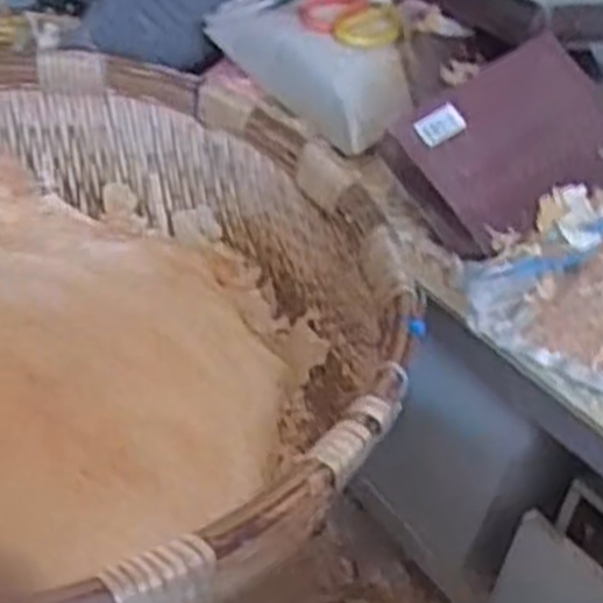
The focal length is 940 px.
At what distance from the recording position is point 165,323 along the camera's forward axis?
89.0cm

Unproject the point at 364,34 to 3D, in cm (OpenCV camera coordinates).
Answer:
(5.7, -25.8, 98.3)

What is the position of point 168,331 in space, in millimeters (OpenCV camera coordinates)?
(-126, 28, 879)

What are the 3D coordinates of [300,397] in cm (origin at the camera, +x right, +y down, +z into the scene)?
(-0.2, 8.7, 84.5)

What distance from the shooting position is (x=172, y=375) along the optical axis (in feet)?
2.764

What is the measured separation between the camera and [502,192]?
0.820 m

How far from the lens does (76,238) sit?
1001mm

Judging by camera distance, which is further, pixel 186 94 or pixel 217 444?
pixel 186 94

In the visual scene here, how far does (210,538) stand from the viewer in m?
0.518

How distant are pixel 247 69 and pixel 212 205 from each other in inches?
5.69

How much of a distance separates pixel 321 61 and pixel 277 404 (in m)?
0.361

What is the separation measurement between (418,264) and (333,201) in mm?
93

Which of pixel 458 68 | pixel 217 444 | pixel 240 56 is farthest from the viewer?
pixel 240 56

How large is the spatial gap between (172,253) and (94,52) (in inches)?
9.32

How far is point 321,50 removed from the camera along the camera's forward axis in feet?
3.177

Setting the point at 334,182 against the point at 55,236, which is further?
the point at 55,236

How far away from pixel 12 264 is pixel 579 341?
1.822ft

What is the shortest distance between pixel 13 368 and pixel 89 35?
40.3 centimetres

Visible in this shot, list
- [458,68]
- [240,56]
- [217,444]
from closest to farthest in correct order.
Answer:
[217,444] → [458,68] → [240,56]

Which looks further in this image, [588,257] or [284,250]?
[284,250]

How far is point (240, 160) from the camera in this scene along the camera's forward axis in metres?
0.972

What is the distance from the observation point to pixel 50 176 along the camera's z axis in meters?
1.091

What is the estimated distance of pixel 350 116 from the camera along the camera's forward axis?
923 millimetres
